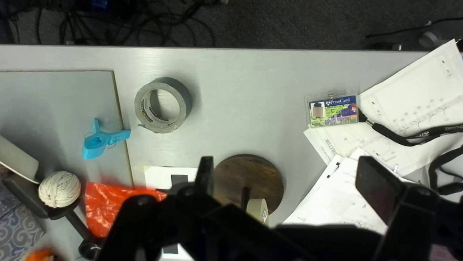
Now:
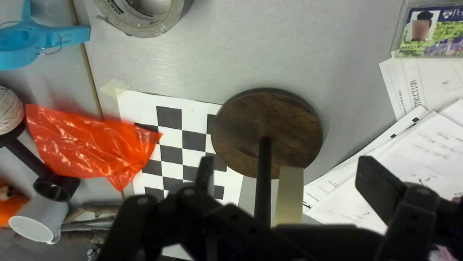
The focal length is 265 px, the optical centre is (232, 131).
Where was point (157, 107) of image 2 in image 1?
[171, 175]
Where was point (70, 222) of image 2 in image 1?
out of view
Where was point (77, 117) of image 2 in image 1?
[118, 188]
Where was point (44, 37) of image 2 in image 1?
[108, 139]
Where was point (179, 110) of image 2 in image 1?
[186, 175]
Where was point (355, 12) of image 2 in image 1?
[280, 106]
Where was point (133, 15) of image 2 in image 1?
[157, 121]
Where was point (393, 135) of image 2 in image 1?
[328, 176]
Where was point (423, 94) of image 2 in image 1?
[336, 147]
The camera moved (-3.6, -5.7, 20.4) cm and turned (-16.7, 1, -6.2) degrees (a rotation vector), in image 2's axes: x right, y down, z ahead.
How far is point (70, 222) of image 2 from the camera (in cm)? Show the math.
In image 1: out of view, so can't triangulate
Estimated depth ~ 62.9 cm
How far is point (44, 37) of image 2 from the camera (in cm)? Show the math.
In image 1: (108, 139)
Lens distortion: small
With the camera's turn undone = (108, 139) rotated by (16.7, -1, 6.2) degrees = (101, 45)
Parallax in x = 101 - 44 = 57 px
Pixels from centre = 101 - 232 = -131 px
Depth = (focal length * move right - pixels from centre * move ahead) / parallax = (265 * (-3.6) - (-131) * 20.4) / 57 = (-954 - (-2672.4)) / 57 = 1718.4 / 57 = 30.1 cm
